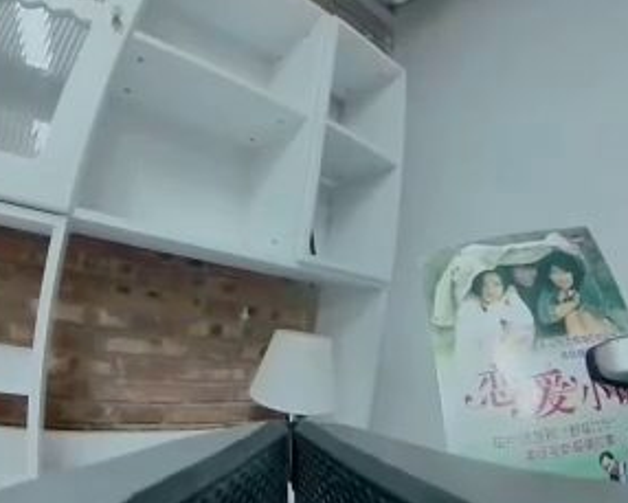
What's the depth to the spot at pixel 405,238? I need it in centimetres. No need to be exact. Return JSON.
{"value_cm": 122}

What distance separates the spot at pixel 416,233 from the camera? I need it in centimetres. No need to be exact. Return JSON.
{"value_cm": 119}

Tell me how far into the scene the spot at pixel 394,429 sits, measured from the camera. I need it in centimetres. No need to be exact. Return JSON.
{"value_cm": 106}

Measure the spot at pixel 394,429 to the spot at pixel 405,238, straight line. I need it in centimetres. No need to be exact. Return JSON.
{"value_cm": 69}

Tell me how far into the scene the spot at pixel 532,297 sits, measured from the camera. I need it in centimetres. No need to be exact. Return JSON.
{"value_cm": 20}

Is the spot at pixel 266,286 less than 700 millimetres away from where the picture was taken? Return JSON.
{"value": false}

